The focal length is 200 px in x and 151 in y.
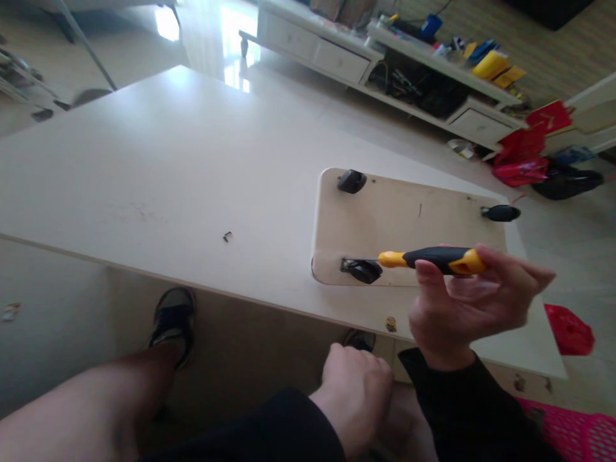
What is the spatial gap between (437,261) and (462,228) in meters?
0.35

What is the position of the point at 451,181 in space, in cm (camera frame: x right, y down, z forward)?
(53.3, -24.0, 75.6)

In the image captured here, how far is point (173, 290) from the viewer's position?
0.61 metres

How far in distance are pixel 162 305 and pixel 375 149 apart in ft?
4.82

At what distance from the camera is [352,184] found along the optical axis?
0.34 m

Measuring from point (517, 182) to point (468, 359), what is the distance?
93.55 inches

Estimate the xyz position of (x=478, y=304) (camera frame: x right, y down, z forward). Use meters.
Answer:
(0.140, 0.080, 0.165)

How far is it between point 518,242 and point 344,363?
4.773 feet

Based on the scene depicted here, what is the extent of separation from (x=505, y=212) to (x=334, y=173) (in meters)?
0.39

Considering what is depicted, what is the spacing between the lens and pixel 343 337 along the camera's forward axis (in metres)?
0.70

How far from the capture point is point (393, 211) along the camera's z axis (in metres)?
0.40

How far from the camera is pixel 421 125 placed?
1.73 metres

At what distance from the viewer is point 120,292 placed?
57.2 centimetres

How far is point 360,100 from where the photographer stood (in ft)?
5.39

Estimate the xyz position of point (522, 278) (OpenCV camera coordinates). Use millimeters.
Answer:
(146, 43, 137)

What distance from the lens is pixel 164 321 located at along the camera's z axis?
522 mm

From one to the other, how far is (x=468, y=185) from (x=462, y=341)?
0.83 meters

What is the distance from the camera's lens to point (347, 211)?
1.205 ft
